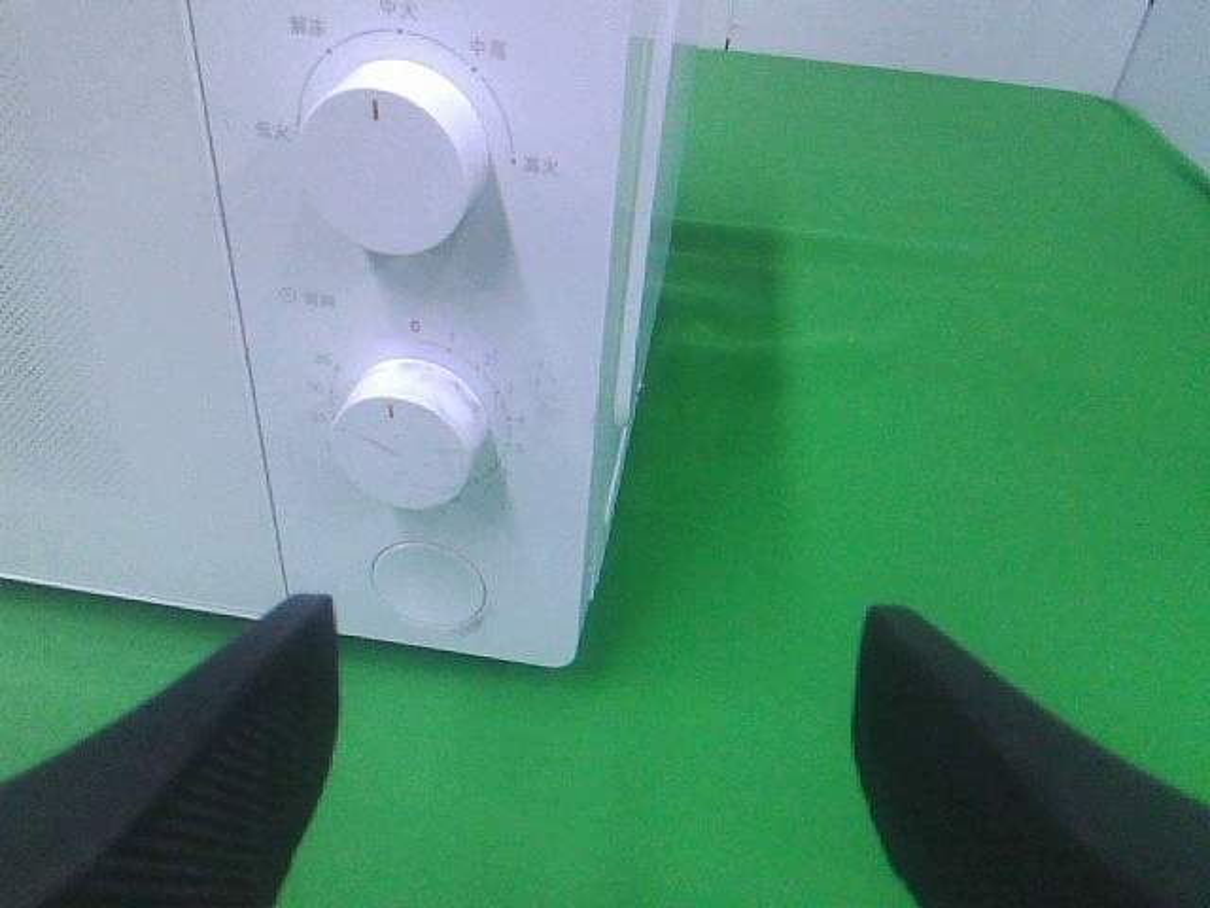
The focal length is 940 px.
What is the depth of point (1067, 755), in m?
0.084
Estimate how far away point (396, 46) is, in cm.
20.0
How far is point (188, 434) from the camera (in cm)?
27.0
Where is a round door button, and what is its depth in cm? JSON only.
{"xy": [430, 581], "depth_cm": 28.6}
